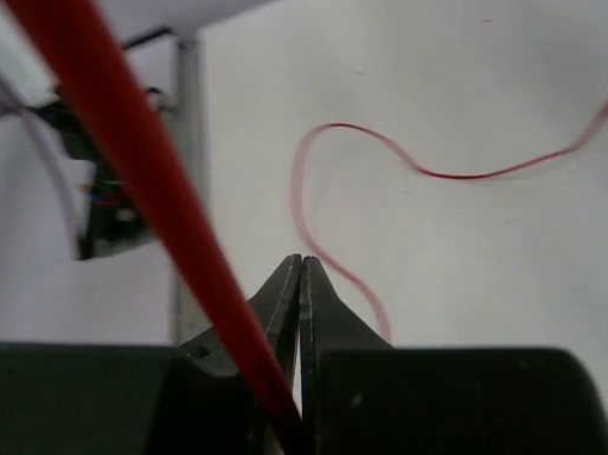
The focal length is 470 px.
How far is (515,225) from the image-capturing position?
15.52 inches

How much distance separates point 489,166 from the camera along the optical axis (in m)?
0.43

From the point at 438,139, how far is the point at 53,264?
1.479 feet

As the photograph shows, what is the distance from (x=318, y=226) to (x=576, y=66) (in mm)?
317

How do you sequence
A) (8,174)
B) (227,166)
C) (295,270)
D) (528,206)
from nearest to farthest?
(295,270), (528,206), (227,166), (8,174)

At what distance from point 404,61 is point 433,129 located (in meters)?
0.12

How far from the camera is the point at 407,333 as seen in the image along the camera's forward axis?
1.220 ft

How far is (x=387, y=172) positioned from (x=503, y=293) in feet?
0.55

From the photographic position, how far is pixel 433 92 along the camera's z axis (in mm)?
511

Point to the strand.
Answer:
(118, 124)

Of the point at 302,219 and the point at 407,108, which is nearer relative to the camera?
the point at 302,219

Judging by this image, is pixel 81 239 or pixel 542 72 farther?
pixel 81 239

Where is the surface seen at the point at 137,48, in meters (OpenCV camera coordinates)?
(-0.273, -0.295, 0.767)

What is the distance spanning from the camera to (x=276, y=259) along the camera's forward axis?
45.1 centimetres

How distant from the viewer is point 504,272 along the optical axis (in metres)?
0.37

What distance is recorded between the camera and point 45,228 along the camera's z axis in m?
0.58

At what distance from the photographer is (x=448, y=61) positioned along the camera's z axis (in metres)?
0.53

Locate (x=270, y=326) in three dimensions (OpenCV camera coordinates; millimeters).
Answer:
(-6, 19, 90)
